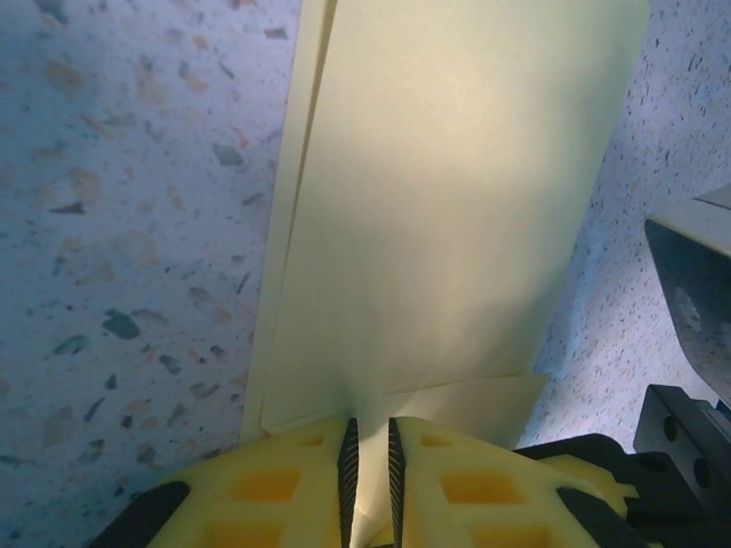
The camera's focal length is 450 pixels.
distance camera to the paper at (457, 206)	95 millimetres
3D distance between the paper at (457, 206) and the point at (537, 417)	102 millimetres
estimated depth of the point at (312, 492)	61 millimetres
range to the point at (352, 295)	83 millimetres
